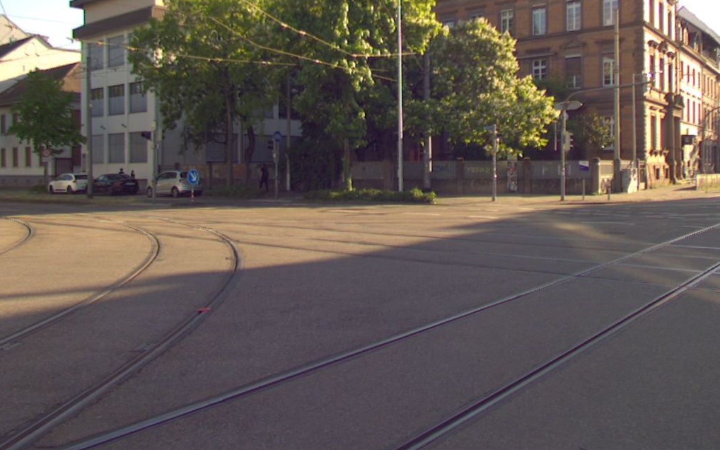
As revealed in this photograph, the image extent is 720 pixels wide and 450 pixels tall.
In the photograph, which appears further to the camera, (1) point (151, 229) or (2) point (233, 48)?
(2) point (233, 48)

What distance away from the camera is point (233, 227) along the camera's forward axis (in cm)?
2055

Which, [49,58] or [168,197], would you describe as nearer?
[168,197]

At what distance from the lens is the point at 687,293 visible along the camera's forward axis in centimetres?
854

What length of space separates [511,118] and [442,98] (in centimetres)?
924

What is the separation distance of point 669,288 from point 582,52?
43.6 m

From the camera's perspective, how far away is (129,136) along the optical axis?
5422 centimetres

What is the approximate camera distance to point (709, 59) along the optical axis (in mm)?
72848

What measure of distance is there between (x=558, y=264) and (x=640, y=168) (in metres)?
36.5

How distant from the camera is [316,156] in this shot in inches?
1569

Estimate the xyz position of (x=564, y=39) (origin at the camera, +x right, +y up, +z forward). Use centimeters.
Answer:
(1483, 1302, 4970)

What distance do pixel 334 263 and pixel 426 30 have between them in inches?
945

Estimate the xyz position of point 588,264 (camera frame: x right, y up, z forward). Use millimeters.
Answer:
(3612, -592, 11179)

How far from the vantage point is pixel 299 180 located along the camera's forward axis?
41.5 m

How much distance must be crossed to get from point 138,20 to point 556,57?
30956 millimetres

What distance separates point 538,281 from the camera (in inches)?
376

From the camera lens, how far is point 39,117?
2078 inches

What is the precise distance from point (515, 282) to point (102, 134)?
53328 mm

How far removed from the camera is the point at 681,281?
368 inches

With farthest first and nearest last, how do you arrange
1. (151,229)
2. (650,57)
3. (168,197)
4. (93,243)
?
(650,57) → (168,197) → (151,229) → (93,243)

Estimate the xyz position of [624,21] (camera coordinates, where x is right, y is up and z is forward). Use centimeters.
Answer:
(1811, 1347, 4678)

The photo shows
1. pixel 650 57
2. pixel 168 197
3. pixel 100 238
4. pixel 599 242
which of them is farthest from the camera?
pixel 650 57

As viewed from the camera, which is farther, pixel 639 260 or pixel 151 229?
pixel 151 229
